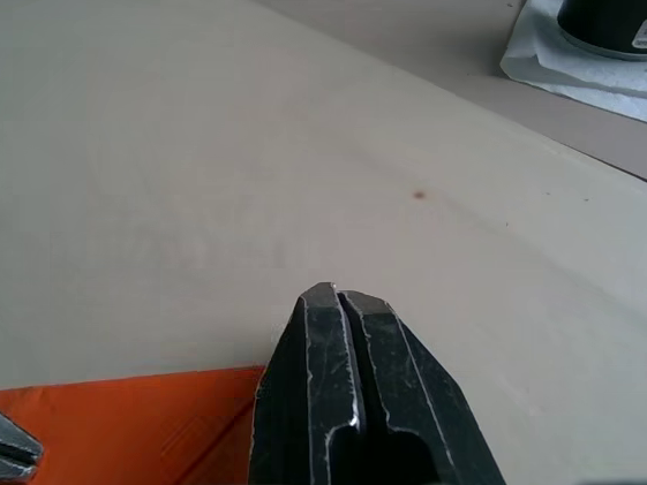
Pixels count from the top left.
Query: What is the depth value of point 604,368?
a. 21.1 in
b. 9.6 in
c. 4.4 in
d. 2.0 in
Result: c
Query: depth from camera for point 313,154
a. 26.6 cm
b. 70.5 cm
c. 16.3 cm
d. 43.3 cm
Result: c
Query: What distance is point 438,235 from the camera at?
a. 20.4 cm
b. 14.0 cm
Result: b
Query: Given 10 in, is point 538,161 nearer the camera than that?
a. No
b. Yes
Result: b
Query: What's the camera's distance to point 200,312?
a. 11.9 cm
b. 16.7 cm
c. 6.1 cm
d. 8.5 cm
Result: a
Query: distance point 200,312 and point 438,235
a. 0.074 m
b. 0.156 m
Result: a
